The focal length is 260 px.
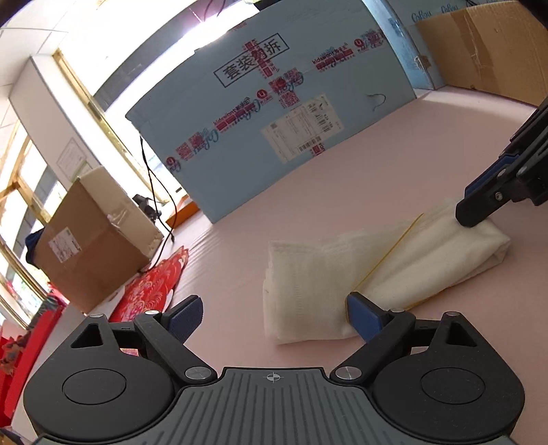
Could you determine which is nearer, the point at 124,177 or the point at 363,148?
the point at 363,148

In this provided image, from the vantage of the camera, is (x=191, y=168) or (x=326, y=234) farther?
(x=191, y=168)

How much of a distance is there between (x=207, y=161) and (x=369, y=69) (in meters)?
0.337

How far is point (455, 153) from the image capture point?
21.5 cm

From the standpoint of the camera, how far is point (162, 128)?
0.393 meters

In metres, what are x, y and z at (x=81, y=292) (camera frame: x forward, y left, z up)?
(0.620, 0.609, -0.178)

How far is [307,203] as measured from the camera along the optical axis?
1.072ft

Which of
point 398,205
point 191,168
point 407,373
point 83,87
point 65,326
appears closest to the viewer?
point 407,373

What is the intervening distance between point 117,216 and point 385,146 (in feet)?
1.954

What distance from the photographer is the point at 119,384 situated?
48mm

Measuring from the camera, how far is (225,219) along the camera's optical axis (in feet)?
1.534

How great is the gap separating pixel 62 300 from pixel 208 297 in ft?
2.969

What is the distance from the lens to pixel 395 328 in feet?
0.274

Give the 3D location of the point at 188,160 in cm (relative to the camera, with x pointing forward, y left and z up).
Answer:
(42.6, 15.5, 13.6)

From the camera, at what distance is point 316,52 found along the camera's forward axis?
0.347 m

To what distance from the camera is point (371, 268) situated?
0.527 ft

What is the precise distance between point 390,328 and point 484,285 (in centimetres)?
8.7

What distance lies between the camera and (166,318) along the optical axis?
0.109 meters

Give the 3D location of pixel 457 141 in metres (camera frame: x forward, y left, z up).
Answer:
(0.227, -0.212, 0.110)

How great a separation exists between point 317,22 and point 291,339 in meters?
0.462

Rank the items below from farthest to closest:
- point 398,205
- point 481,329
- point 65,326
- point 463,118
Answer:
point 65,326 → point 463,118 → point 398,205 → point 481,329

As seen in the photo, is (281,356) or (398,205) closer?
(281,356)

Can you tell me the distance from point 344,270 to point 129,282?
0.612 meters
